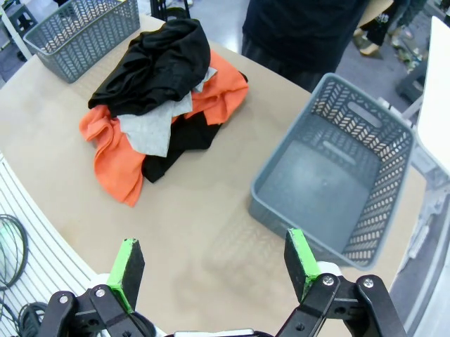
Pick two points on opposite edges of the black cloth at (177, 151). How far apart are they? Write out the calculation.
Actual size ≈ 16.1 cm
Edges: (153, 182), (205, 117)
Apparent size = sqrt((205 - 153)^2 + (182 - 117)^2) = 83 px
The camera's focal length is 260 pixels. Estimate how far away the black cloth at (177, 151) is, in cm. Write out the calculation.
Distance from the camera = focal length * actual size / apparent size = 260 * 16.1 / 83 = 50.4 cm
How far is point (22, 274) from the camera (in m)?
0.51
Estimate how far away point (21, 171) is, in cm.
47.4
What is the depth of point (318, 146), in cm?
51.8
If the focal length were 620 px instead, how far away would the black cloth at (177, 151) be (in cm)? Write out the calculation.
Distance from the camera = focal length * actual size / apparent size = 620 * 16.1 / 83 = 120.3 cm
